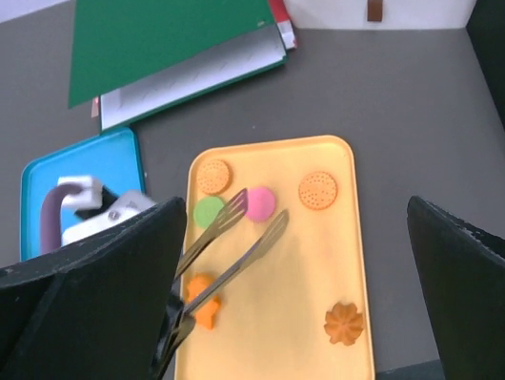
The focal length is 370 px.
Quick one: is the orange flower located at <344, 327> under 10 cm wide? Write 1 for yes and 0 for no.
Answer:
1
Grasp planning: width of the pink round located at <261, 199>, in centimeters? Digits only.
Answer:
3
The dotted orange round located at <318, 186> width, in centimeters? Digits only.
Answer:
5
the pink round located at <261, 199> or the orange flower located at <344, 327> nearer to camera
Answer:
orange flower
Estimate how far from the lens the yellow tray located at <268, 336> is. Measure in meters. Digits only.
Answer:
0.42
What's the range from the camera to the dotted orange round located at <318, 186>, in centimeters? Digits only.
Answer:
47
